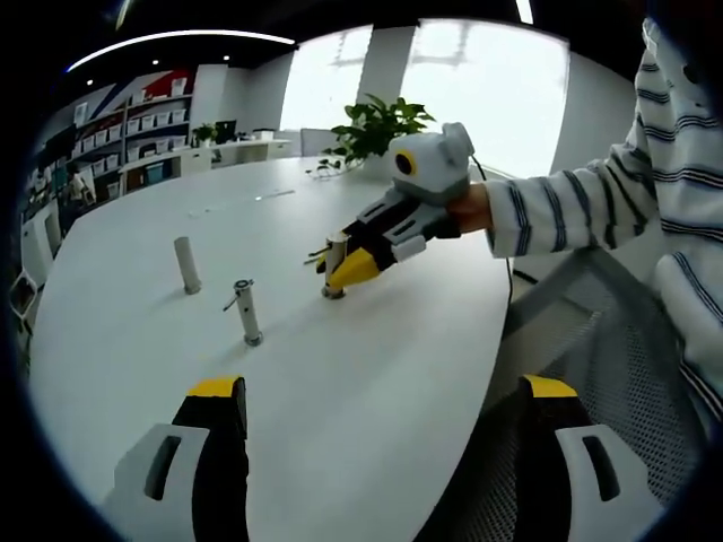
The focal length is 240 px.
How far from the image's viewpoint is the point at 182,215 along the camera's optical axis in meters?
0.388

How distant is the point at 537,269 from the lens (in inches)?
81.54

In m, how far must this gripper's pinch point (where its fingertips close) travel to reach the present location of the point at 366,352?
0.098

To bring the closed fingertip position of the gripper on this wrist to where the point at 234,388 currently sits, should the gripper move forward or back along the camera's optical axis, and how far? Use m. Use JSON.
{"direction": "back", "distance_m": 0.033}

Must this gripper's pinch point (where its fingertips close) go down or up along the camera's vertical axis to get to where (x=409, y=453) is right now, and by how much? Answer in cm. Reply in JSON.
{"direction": "down", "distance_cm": 7.0}

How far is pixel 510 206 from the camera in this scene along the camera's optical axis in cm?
23.3

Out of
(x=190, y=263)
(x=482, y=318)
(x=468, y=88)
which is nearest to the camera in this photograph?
(x=190, y=263)

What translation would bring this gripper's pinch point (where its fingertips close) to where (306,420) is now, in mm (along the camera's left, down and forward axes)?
(55, 47, 31)

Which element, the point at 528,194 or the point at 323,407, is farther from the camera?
the point at 528,194

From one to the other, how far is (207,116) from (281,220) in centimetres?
532.5

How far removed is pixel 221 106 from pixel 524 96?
5.388m

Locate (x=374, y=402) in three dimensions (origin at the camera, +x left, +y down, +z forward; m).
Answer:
(0.002, 0.100, 0.171)

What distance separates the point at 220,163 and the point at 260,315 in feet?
15.042

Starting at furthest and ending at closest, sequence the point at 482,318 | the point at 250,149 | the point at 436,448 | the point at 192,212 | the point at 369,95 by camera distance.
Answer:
the point at 250,149, the point at 369,95, the point at 192,212, the point at 482,318, the point at 436,448

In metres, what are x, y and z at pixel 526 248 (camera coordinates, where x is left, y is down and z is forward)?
(-0.183, -0.033, 0.252)

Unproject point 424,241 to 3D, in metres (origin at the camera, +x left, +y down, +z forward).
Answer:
(-0.043, -0.033, 0.219)

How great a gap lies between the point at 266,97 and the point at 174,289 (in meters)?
5.067

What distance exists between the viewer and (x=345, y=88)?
2539 mm

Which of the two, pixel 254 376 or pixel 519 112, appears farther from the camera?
pixel 519 112

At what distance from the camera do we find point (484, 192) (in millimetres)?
240

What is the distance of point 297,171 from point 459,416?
0.951 m

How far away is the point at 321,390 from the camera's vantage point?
6.75 inches

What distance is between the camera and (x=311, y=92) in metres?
2.828

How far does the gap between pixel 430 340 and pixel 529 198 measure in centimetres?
19.7

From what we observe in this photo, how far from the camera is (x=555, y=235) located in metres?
0.226

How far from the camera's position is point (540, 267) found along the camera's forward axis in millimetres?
2042

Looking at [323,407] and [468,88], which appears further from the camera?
[468,88]
